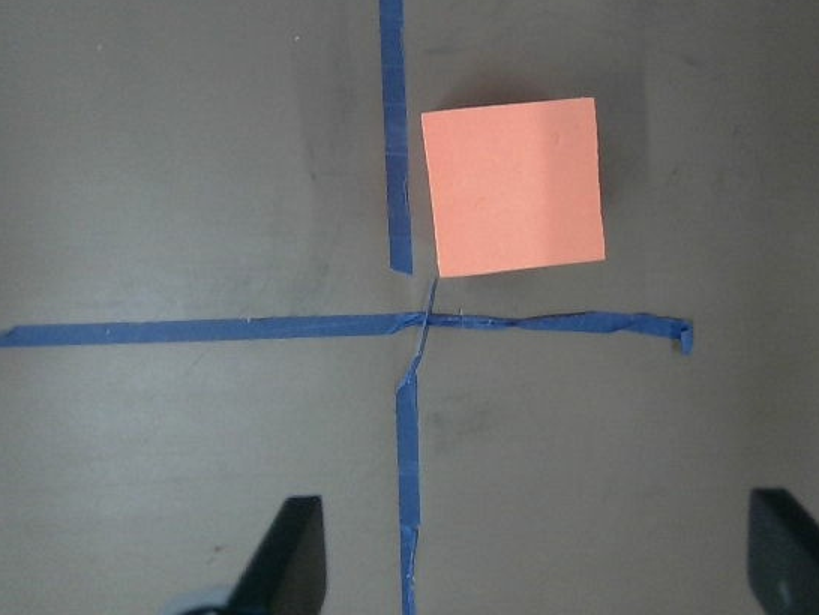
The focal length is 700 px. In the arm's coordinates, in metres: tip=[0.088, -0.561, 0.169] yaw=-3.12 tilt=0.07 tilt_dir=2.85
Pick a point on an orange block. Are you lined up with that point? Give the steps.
Orange block: at (512, 168)
Where the gripper would land: (486, 340)
Offset right in the picture ≈ 0.007 m
Offset up in the picture ≈ 0.078 m
Picture right, in the arm's axes = (cos(yaw), sin(yaw)) = (cos(-3.12), sin(-3.12)) = (-1.000, -0.022)
Picture up, in the arm's axes = (-sin(yaw), cos(yaw)) = (0.022, -1.000)
Move = offset right × picture right + offset up × picture up = 0.007 × (-1.000, -0.022) + 0.078 × (0.022, -1.000) = (-0.005, -0.078) m
Target = tip + move = (0.088, -0.561) + (-0.005, -0.078) = (0.083, -0.639) m
Length of the move = √((-0.005)² + (-0.078)²) = 0.078 m
Lined up (within 0.02 m)? 0.078 ≥ 0.02, so no
